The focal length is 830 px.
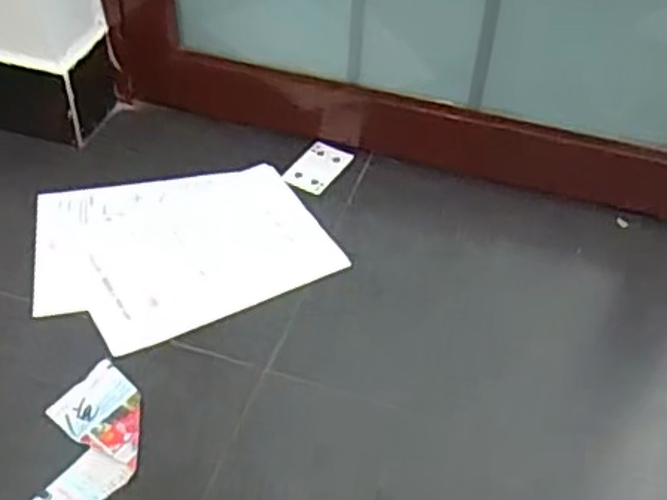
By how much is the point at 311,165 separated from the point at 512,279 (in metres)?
0.302

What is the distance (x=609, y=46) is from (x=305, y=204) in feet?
1.258

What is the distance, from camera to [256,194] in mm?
1024

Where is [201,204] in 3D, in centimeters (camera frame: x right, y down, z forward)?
(-16.1, -5.5, 101.2)

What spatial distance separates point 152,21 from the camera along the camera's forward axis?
1.101 m

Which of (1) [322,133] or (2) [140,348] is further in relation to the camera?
(1) [322,133]

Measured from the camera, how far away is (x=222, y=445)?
785 millimetres

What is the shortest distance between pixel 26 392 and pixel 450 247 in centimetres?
48.5

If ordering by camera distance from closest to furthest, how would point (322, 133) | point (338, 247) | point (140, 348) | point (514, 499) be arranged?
point (514, 499) → point (140, 348) → point (338, 247) → point (322, 133)

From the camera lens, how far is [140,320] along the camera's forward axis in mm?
886

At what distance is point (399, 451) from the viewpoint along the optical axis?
78.3 centimetres

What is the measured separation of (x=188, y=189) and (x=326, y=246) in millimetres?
202

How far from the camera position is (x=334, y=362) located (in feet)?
2.791

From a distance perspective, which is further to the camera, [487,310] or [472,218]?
[472,218]

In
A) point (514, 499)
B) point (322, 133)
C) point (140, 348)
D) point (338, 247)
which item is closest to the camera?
point (514, 499)

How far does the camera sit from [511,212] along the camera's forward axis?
1019mm

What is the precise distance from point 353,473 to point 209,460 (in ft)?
0.444

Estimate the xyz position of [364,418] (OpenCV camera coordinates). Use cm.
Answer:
(3.0, 16.4, 80.5)

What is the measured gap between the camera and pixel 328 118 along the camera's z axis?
1.123m

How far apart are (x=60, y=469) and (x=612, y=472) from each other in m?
0.519

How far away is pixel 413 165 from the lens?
3.547 ft

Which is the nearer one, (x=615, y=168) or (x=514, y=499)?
(x=514, y=499)

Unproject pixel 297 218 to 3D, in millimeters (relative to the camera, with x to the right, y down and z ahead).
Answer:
(-44, -38, 990)
